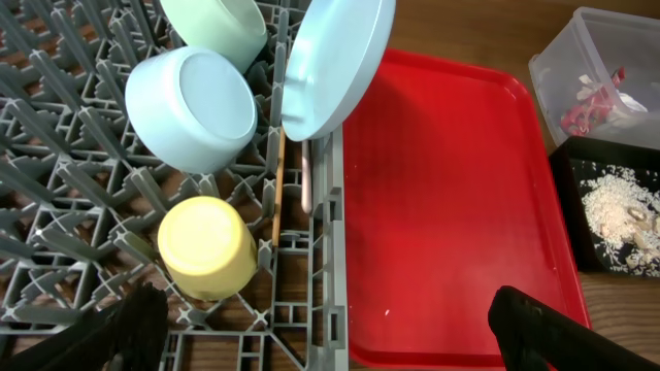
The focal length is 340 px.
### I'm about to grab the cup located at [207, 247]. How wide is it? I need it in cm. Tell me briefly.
The cup located at [207, 247] measures 5.8 cm across.

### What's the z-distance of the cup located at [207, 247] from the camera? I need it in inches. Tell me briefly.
The cup located at [207, 247] lies at roughly 8.9 in from the camera.

